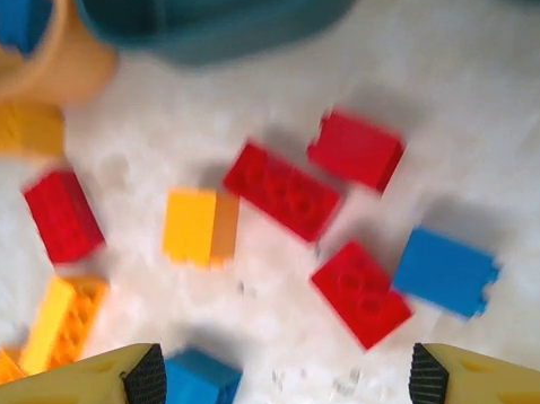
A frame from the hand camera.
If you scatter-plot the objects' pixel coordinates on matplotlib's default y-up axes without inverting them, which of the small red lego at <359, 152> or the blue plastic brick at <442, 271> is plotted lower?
the small red lego

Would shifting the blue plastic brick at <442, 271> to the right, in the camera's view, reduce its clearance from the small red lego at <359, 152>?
no

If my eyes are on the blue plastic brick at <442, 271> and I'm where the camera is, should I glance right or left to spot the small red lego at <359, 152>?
left

